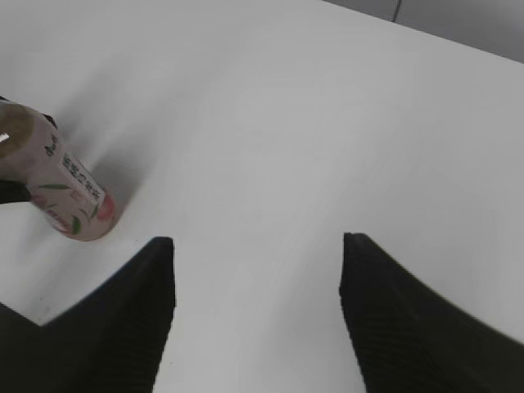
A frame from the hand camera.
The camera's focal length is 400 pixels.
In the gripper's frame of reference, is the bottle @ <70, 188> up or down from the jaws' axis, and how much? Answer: 3.1 inches down.
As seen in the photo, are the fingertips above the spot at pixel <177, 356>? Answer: Yes.
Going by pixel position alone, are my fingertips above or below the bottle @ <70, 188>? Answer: Below.
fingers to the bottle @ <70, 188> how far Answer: 11.3 inches.
